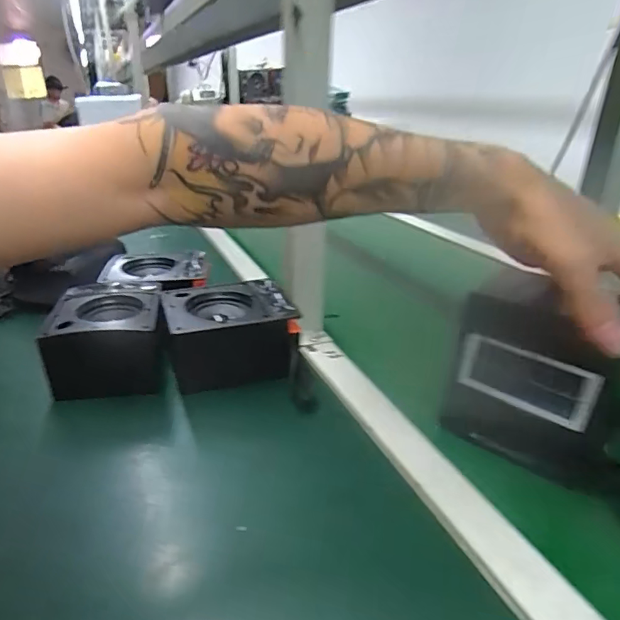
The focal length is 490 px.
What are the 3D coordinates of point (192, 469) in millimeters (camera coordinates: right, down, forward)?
(-112, 151, 435)

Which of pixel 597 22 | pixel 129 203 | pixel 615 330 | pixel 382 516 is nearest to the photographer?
pixel 129 203

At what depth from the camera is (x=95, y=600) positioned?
0.374 meters

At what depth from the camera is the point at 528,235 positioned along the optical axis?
0.347 meters

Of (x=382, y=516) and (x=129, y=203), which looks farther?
(x=382, y=516)

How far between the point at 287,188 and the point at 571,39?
89.8 centimetres

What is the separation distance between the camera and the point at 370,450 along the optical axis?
441mm

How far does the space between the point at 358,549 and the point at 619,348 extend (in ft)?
0.732

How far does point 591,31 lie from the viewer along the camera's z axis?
3.105 ft

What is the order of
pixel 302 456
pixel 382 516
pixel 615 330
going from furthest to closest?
pixel 302 456
pixel 382 516
pixel 615 330

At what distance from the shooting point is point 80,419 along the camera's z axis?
456mm

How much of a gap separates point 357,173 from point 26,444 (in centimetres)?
38.1

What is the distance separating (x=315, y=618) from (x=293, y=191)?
0.307 metres

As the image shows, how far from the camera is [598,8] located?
880 mm

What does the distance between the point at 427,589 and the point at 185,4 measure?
4.283ft

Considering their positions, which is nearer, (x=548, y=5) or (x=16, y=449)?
(x=16, y=449)

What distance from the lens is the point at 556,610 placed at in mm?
315

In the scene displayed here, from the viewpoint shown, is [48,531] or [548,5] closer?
[48,531]

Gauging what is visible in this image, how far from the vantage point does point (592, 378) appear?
38.9 cm

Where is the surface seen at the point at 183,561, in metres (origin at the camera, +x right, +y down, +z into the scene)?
(-0.111, 0.220, 0.397)

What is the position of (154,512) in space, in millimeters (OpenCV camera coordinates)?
(-142, 185, 413)

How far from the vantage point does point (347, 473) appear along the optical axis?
0.423 metres

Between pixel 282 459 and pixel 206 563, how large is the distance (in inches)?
4.34
